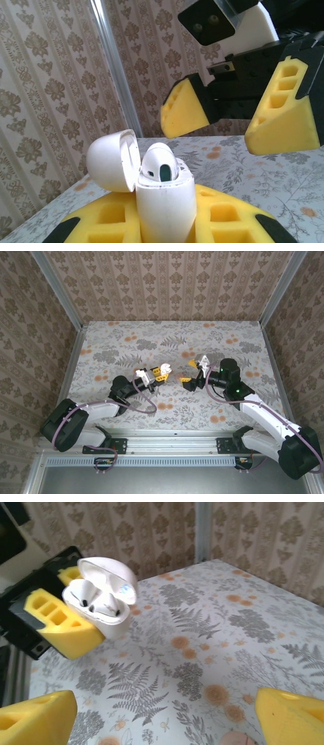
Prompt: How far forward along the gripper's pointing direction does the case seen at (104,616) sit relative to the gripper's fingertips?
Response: 1.6 inches ahead.

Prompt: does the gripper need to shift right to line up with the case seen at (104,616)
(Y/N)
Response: N

